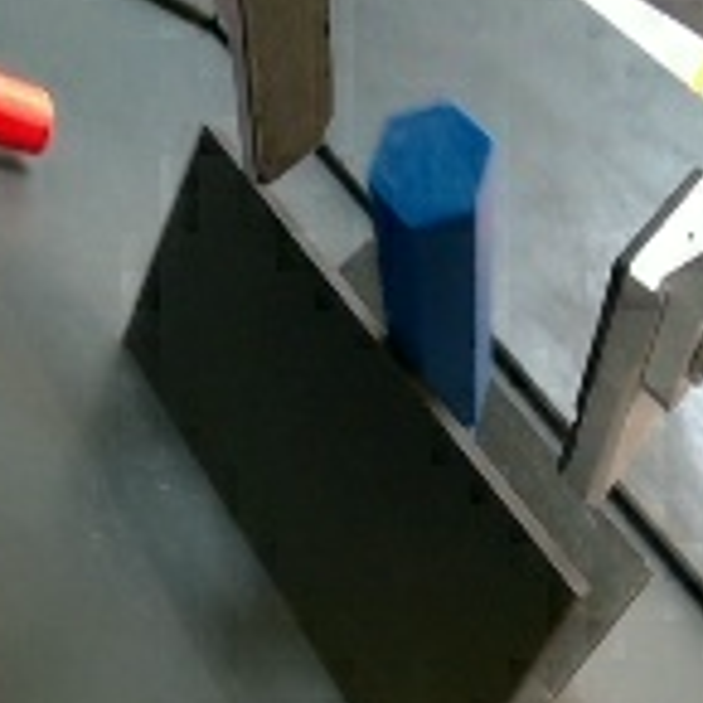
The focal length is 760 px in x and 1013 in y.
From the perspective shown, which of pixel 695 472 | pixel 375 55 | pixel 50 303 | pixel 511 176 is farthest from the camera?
pixel 375 55

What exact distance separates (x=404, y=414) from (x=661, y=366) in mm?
59

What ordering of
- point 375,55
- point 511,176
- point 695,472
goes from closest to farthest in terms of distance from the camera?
1. point 695,472
2. point 511,176
3. point 375,55

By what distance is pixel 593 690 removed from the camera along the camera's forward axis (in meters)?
0.221

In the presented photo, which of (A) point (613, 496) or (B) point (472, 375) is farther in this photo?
(A) point (613, 496)

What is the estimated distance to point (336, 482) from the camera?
16.0 cm

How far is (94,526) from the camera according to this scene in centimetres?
15.0

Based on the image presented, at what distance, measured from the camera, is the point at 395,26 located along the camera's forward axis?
0.506 meters

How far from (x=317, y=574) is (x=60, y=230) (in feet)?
0.376

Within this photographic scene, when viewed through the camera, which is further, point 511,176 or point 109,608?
point 511,176

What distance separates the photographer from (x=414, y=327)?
0.487ft

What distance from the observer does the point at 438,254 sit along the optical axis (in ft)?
0.438

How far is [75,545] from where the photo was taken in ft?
0.468

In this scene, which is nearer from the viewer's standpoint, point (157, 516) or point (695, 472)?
point (157, 516)

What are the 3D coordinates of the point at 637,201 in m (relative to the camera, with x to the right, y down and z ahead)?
(0.161, -0.063, 0.427)

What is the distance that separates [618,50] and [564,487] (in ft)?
1.088

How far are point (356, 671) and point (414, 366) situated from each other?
4.9 cm

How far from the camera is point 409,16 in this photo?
1.666 ft

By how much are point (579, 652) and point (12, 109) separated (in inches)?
7.57

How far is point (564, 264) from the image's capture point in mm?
412

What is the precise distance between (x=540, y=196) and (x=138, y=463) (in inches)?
12.49

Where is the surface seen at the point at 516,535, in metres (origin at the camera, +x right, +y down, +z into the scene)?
(0.030, 0.025, 0.136)

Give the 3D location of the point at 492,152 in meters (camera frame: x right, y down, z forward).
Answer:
(0.024, -0.025, 0.132)
